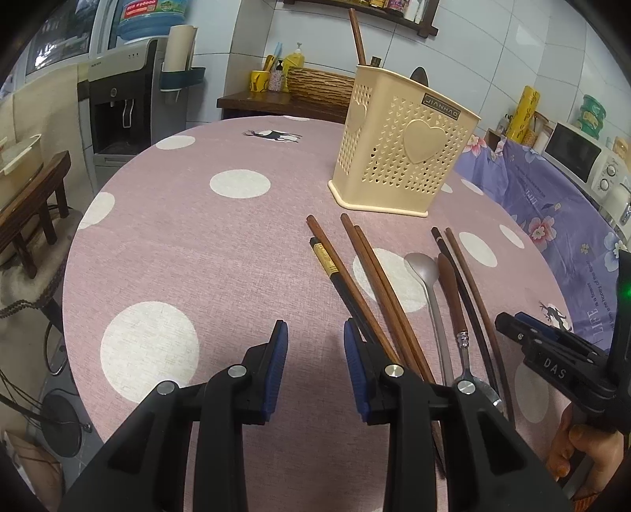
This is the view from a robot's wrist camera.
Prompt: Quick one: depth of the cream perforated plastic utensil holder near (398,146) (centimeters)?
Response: approx. 21.0 cm

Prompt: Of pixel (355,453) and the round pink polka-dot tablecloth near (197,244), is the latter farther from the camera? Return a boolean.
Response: true

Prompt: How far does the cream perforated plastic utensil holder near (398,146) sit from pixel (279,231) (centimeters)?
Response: approx. 14.5 cm

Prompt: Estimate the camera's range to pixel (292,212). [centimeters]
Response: approx. 23.4 cm

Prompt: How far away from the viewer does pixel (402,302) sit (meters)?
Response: approx. 0.182 m

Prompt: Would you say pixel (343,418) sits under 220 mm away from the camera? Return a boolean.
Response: true

